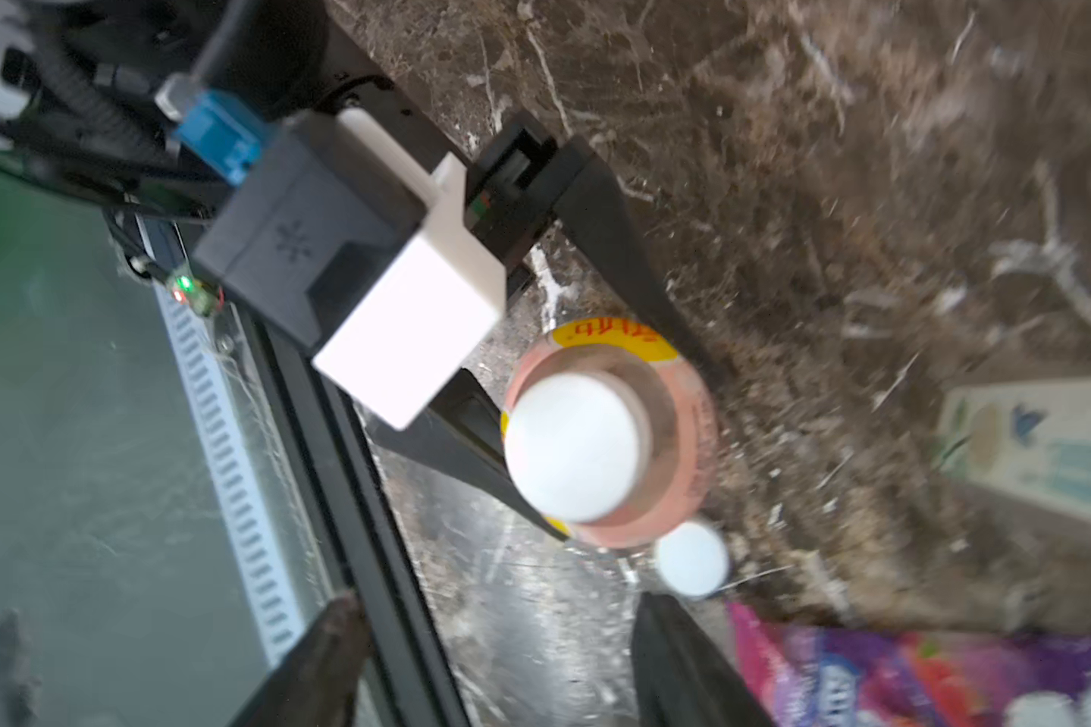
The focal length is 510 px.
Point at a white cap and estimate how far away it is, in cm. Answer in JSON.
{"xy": [577, 437], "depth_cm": 10.4}
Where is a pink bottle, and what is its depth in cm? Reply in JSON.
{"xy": [607, 399], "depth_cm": 10.2}
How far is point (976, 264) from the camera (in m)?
0.263
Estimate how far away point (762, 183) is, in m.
0.298
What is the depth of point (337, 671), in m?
0.083
